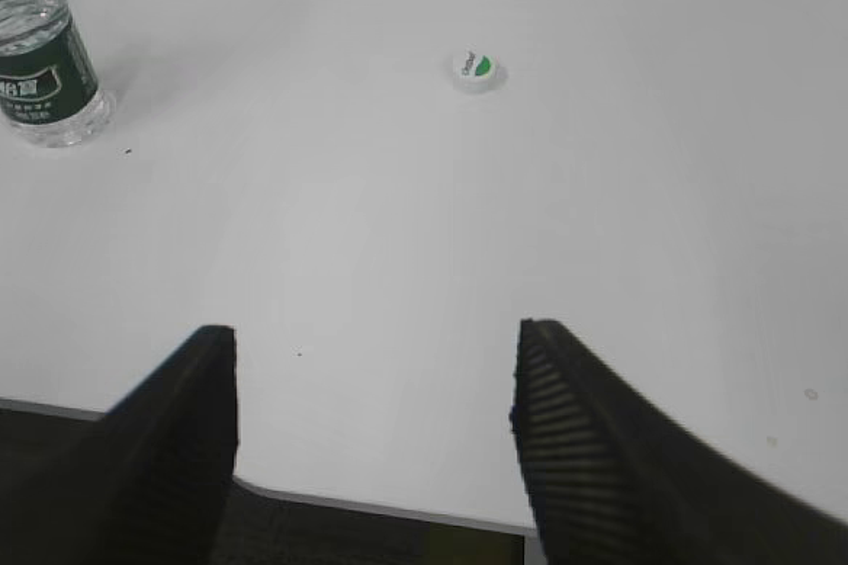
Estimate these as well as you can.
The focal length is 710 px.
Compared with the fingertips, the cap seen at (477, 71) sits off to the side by 7.4 centimeters to the right.
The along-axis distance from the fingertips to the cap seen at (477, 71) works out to 39.1 centimeters.
